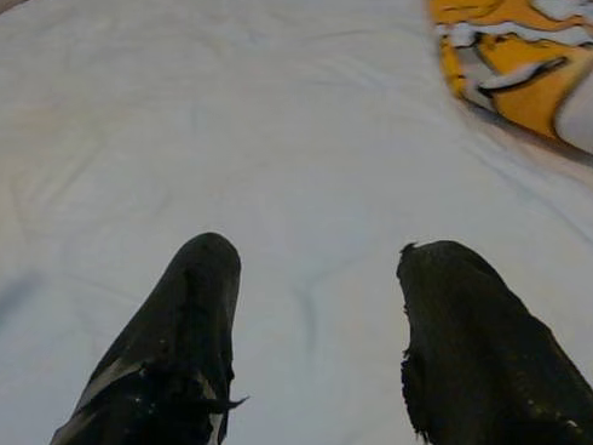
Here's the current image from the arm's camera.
Question: Find the depth of the point at (335,337). Use cm. A rough figure will do. Tell me briefly.
Answer: About 27 cm.

Question: Work out how far the point at (195,286) is from the camera's viewpoint. Use cm. A rough figure will do. Tell me briefly.
Answer: Roughly 8 cm.

Question: Depth of the point at (413,133) from the viewer, in cm? A rough figure will do. Tell me briefly.
Answer: About 42 cm from the camera.

Question: How far from the camera would you say the point at (101,193) is, in cm? A rough figure will do. Tell me briefly.
Answer: Somewhere near 39 cm.

